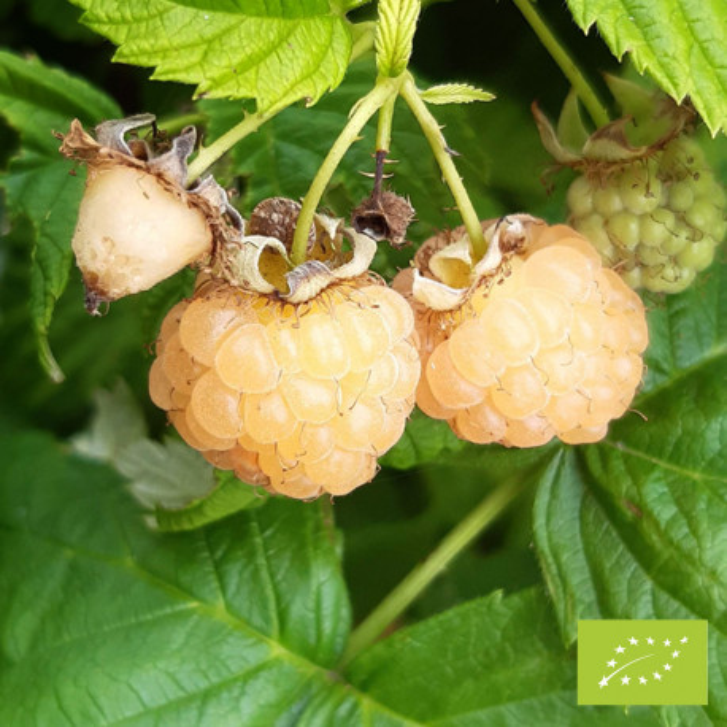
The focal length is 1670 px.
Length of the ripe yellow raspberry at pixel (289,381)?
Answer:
My estimate is 0.019 m.
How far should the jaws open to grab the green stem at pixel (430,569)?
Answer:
That'd be about 0.002 m.
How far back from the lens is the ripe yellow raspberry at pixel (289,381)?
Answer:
About 0.122 m from the camera.
